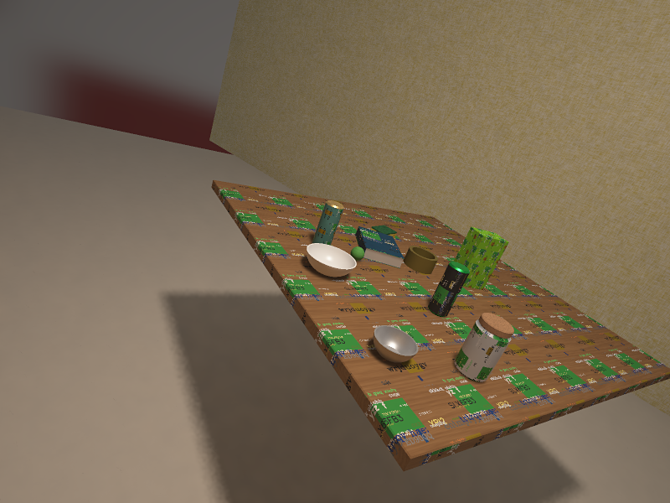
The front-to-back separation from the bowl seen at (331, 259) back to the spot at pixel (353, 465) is 46 cm.
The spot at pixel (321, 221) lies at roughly 110 cm from the camera.
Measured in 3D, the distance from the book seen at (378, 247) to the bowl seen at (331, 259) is 21 cm.
